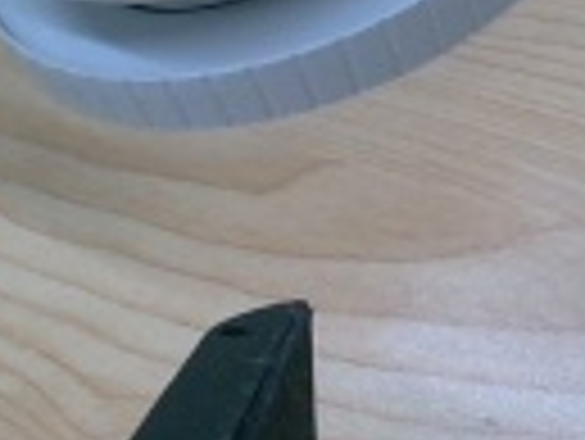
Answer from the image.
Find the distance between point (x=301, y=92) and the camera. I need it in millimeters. 226
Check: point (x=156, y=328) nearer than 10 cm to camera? Nope.
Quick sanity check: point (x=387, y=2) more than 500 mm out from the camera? Nope.
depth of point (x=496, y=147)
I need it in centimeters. 20.3
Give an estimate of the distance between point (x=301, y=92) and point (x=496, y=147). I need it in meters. 0.047
